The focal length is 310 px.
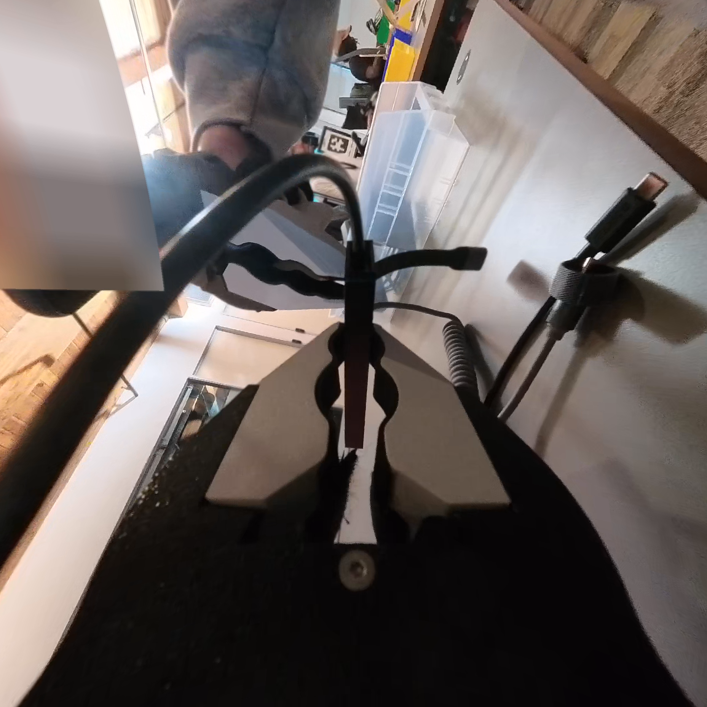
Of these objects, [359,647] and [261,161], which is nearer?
[359,647]

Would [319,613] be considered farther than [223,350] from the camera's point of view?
No

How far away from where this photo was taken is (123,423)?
3.71 metres

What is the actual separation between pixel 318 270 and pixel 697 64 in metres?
1.35

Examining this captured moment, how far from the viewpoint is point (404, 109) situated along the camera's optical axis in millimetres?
466

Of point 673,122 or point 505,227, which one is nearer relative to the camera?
point 505,227

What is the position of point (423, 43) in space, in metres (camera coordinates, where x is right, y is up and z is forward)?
(0.280, 1.230, 1.228)

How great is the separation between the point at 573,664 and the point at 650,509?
0.278 ft

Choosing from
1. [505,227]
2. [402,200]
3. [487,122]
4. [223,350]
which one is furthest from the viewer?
[223,350]

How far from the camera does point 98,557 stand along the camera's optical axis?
299.2 cm

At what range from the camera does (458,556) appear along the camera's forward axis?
0.168 feet

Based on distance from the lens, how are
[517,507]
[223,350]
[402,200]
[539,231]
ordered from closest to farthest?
[517,507]
[539,231]
[402,200]
[223,350]

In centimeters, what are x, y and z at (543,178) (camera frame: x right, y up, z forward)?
(11.6, 10.7, 18.8)

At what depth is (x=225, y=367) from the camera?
447.8 cm

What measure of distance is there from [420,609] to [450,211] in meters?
0.37

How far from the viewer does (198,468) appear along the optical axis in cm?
7.0

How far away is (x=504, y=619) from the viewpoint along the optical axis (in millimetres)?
44

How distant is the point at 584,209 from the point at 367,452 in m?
0.40

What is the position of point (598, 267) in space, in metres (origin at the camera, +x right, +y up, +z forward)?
(0.103, 0.037, 0.129)

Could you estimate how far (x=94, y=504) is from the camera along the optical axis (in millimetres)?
3216

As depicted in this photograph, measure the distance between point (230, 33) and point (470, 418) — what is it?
0.27 metres

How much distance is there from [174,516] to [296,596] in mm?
31

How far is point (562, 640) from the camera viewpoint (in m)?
0.04
